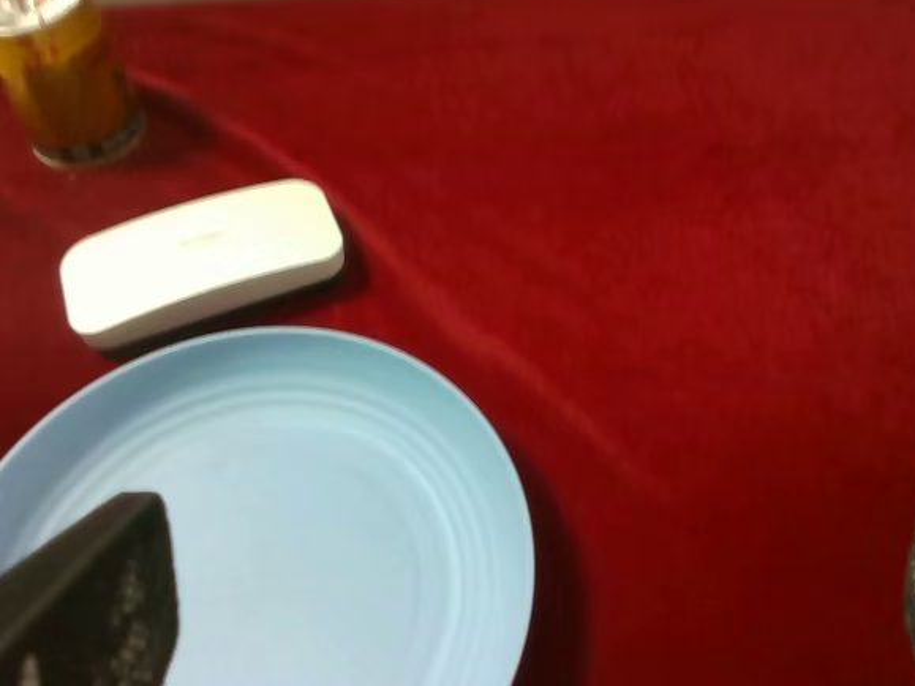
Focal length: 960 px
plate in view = true
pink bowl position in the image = not found
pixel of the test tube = can't see any test tube
